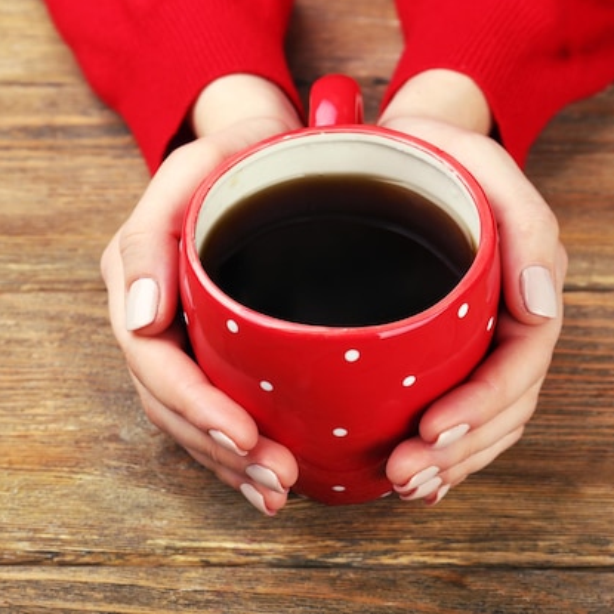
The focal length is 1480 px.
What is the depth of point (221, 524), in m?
0.518
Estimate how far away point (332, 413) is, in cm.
44.6
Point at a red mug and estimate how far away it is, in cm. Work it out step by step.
Position in the image: (338, 355)
Opposite edges: (338, 503), (341, 77)
Apparent size = √((341 − 338)² + (503 − 77)²) = 426 px
True size ≈ 13.1 cm
Depth = focal length × true size ÷ apparent size = 1480 × 13.1 ÷ 426 = 45.5 cm
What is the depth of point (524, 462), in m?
0.533
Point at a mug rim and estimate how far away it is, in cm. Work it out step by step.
Position in the image: (341, 332)
Opposite edges: (181, 243), (494, 228)
Apparent size = √((494 − 181)² + (243 − 228)²) = 313 px
True size ≈ 9.4 cm
Depth = focal length × true size ÷ apparent size = 1480 × 9.4 ÷ 313 = 44.4 cm
